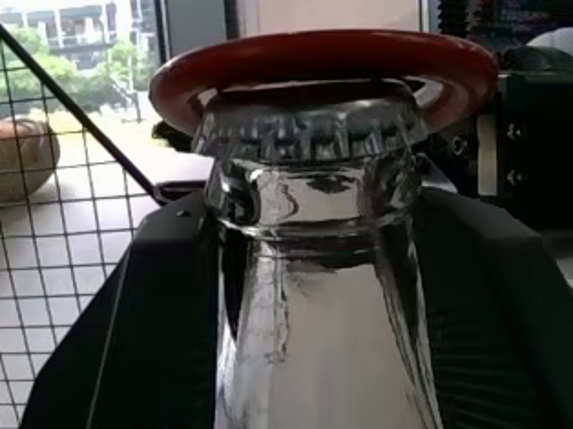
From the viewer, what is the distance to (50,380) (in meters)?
0.069

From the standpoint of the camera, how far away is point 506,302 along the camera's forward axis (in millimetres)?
75

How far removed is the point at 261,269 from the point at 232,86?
22mm

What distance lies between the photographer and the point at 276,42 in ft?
0.266

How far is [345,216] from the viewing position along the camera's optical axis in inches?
3.25

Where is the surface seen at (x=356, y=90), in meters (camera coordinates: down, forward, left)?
(-0.014, 0.082, -0.008)

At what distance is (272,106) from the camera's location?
81 millimetres

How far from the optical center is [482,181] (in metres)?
0.173

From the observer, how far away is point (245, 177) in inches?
3.31

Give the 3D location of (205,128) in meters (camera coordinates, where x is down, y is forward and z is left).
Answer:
(-0.011, 0.089, 0.010)

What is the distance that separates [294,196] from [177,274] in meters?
0.016

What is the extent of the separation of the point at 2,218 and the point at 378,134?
55.4cm

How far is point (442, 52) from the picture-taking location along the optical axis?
8.4cm

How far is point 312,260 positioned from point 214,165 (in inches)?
0.65

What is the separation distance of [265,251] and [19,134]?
59.6 centimetres

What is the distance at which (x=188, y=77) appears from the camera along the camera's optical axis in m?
0.086

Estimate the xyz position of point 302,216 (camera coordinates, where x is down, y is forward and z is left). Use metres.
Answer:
(0.000, 0.083, -0.002)
